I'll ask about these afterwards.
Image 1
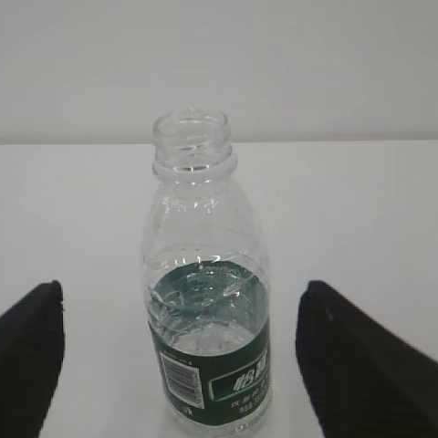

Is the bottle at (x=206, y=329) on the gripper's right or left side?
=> right
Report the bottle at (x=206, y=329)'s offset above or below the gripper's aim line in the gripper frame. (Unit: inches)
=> down by 2.2
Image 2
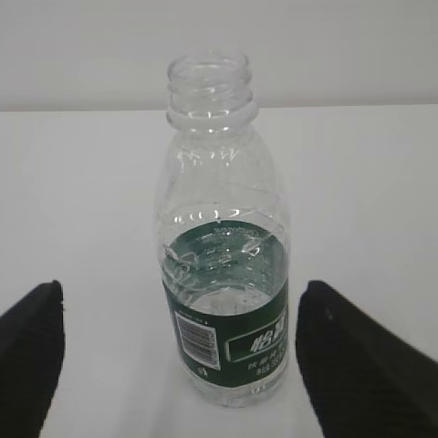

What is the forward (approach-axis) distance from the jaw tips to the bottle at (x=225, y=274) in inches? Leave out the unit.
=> 2.1
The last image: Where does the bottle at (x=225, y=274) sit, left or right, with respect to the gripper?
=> right
